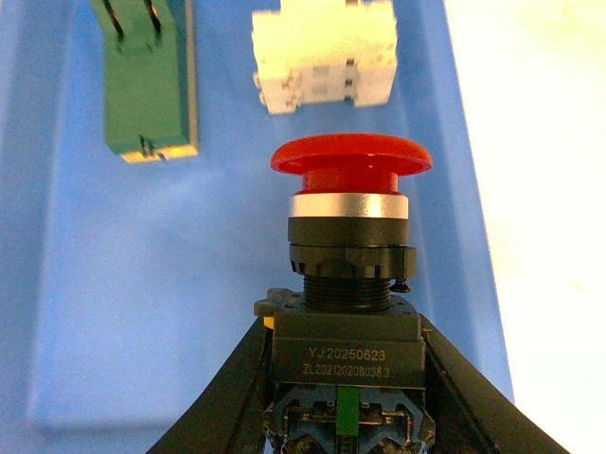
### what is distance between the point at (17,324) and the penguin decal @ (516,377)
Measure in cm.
Penguin decal not found.

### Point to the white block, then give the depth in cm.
(323,57), 20 centimeters

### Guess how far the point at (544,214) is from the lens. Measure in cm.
21

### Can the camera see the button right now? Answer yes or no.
Yes.

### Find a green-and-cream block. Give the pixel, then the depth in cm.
(147,85), 20 centimeters

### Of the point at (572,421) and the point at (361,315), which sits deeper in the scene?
point at (572,421)

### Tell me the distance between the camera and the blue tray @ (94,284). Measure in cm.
21

